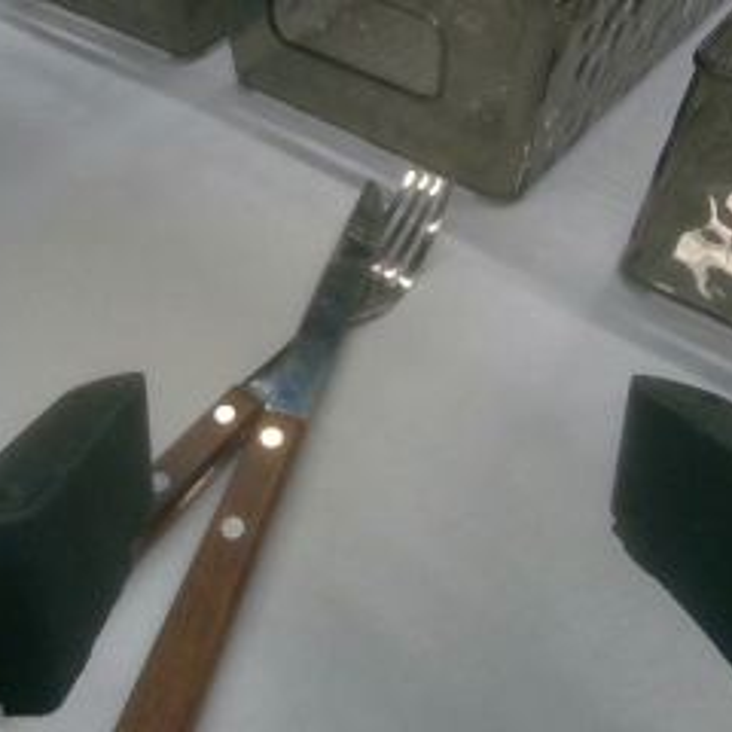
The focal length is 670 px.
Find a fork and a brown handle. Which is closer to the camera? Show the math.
Fork: at (187, 465), depth ≈ 17.9 cm
Brown handle: at (178, 678), depth ≈ 14.7 cm
Comparison: 14.7 < 17.9
Closer to the camera: brown handle
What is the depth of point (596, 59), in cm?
23.7
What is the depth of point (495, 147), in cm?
23.3
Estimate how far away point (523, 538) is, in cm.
17.4
